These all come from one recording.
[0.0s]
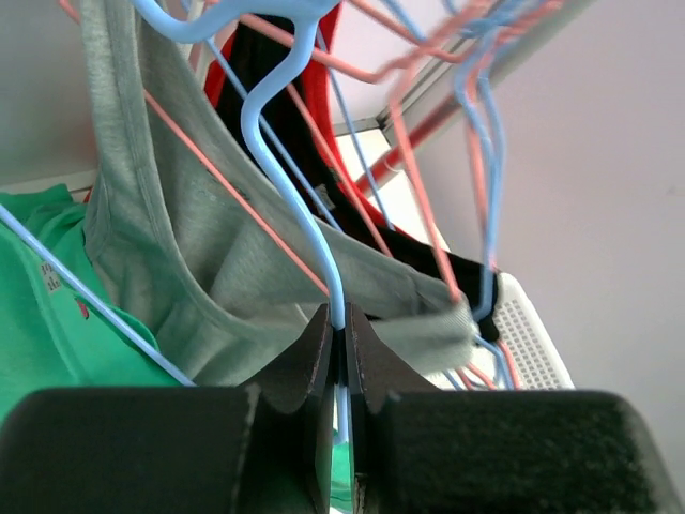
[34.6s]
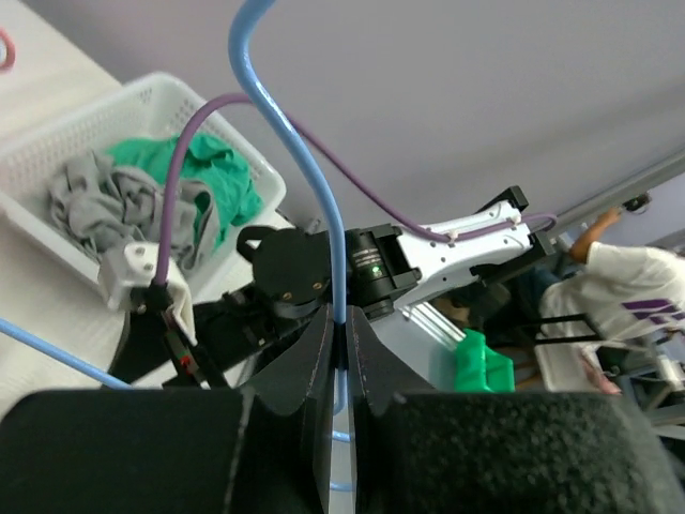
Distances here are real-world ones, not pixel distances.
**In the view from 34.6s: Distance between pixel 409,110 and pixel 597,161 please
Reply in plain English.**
The distance is about 0.321 meters.

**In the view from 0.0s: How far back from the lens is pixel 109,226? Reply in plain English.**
Maybe 0.305 meters.

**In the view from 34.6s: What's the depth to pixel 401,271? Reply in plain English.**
Pixel 401,271 sits about 0.389 meters away.

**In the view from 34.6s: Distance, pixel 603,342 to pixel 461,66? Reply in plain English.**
About 1.729 meters apart.

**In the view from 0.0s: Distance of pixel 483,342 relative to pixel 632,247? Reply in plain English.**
0.533 meters or so.

